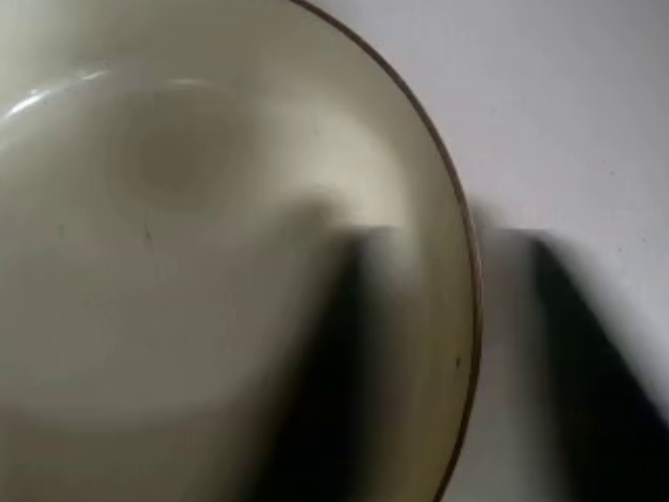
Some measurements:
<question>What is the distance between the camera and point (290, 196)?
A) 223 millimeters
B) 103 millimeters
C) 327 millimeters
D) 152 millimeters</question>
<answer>D) 152 millimeters</answer>
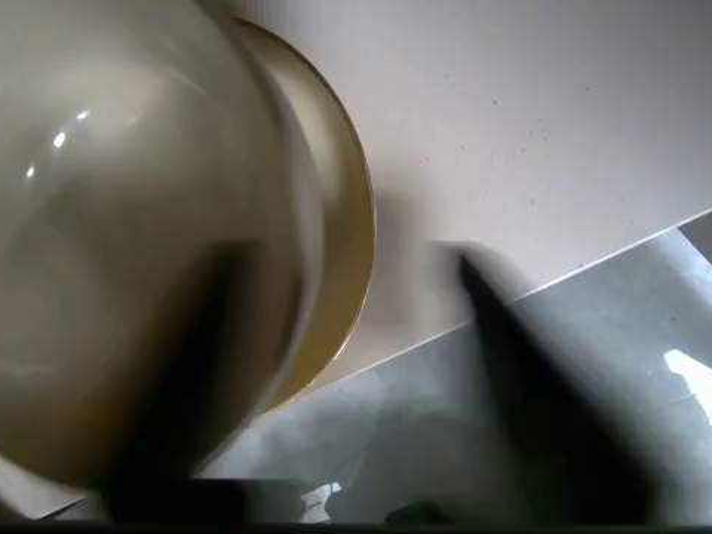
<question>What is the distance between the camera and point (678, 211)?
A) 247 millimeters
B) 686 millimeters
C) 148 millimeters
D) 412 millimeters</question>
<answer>C) 148 millimeters</answer>
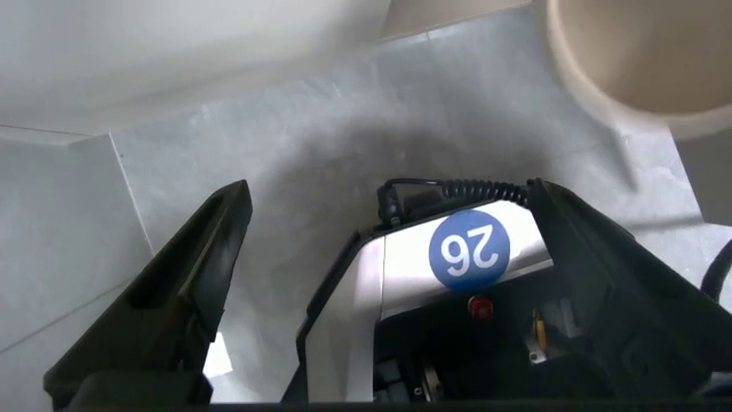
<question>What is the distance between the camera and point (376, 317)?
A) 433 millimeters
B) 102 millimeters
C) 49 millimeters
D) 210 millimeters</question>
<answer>A) 433 millimeters</answer>
